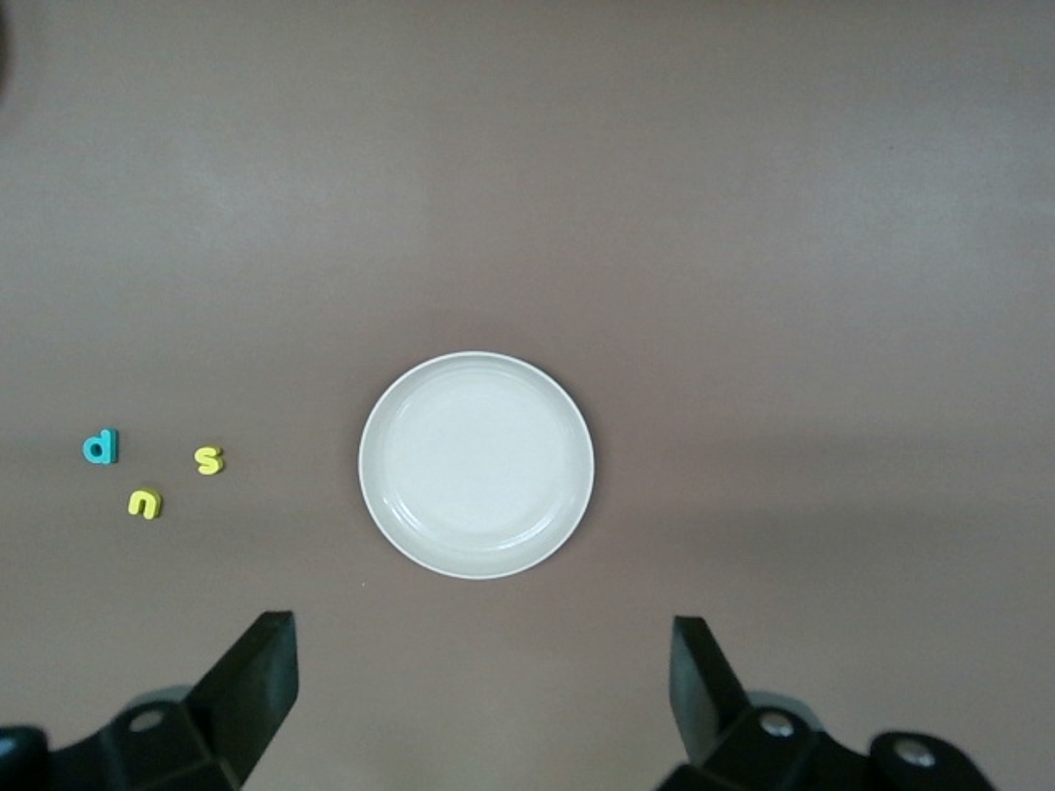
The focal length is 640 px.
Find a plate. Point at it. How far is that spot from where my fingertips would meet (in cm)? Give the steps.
Where the fingertips would meet: pixel (489, 630), depth ≈ 16.4 cm
Plate: pixel (473, 449), depth ≈ 55.4 cm
Forward = object depth - fingertip depth = 55.4 - 16.4 = 39.0 cm
Right of the fingertips ≈ -3.9 cm
Down from the fingertips ≈ -1.6 cm
Distance = √(forward² + right² + down²) = √(39.0² + (-3.9)² + (-1.6)²) = 39.2 cm
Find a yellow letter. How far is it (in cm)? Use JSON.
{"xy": [206, 457], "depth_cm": 55.9}
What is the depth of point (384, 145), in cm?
52.0
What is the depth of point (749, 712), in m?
0.110
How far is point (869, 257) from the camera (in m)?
0.529
